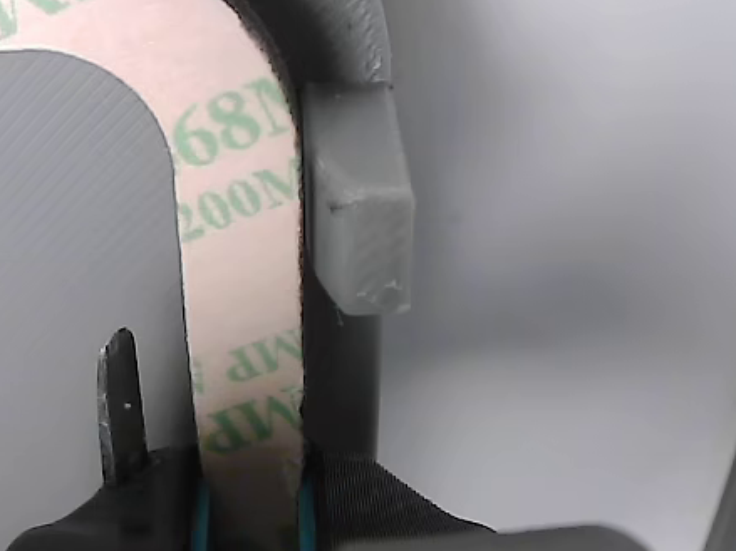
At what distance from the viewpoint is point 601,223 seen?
0.18m

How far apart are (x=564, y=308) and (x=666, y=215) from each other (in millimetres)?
24

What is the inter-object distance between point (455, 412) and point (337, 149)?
0.364ft

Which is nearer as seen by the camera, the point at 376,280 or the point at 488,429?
the point at 376,280

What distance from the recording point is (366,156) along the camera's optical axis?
0.320 ft

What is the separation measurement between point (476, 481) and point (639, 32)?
9.1 cm

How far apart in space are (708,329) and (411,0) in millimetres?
82

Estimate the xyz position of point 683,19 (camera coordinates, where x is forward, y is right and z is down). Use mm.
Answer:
(163, 47, -38)

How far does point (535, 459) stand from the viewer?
21.1 cm

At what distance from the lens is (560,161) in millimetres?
175

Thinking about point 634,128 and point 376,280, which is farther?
point 634,128

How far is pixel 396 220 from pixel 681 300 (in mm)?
112

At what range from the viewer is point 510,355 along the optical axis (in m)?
0.20

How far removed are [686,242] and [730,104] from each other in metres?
0.03

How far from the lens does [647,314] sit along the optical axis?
0.19 m

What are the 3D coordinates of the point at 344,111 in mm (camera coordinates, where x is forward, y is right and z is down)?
(105, -2, -15)

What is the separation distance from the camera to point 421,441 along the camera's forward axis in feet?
0.67

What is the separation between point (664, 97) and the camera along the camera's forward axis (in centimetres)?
17.0

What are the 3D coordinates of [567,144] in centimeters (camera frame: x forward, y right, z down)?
(17.3, 3.0, -2.0)

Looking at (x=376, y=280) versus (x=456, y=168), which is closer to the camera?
(x=376, y=280)

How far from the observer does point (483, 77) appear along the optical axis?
0.545 feet
